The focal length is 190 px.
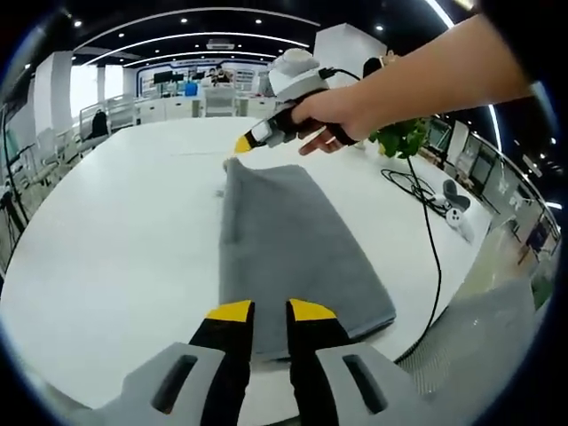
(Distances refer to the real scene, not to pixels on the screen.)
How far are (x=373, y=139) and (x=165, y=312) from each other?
0.764 metres

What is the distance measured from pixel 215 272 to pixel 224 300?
0.043 metres

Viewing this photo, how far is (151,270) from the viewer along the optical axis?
7.51 inches

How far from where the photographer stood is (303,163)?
51.2 cm

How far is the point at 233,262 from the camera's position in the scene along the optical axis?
0.727ft

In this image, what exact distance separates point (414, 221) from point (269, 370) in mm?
444

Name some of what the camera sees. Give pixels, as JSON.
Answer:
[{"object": "white bench", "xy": [115, 257]}]

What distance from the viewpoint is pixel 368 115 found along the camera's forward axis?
0.160 metres

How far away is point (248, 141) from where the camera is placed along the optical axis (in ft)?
0.932

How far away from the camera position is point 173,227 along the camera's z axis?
0.254 m

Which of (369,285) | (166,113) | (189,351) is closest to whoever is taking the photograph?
(189,351)

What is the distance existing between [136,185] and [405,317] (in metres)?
0.540

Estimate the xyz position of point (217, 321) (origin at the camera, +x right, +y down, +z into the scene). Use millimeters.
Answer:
(-29, 51, 77)

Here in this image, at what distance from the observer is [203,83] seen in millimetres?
2471

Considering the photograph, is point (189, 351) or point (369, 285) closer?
point (189, 351)

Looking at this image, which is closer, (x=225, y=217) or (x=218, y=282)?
(x=218, y=282)

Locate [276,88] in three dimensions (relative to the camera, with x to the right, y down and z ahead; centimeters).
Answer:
(-0.1, -17.5, 21.4)

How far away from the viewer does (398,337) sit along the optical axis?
161mm
